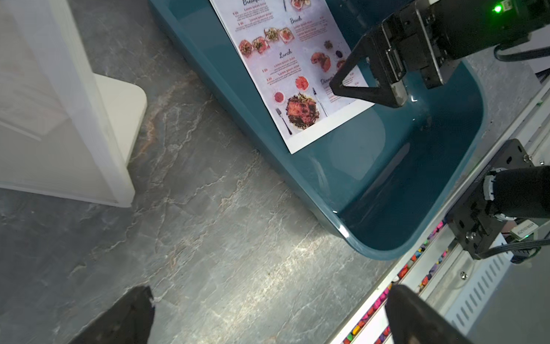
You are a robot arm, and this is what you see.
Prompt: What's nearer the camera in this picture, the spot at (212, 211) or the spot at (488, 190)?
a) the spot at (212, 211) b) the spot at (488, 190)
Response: a

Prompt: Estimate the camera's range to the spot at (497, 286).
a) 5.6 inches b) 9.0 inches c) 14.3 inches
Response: c

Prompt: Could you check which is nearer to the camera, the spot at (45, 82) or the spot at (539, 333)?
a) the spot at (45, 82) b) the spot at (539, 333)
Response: a

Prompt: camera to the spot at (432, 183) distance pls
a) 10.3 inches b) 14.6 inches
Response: a

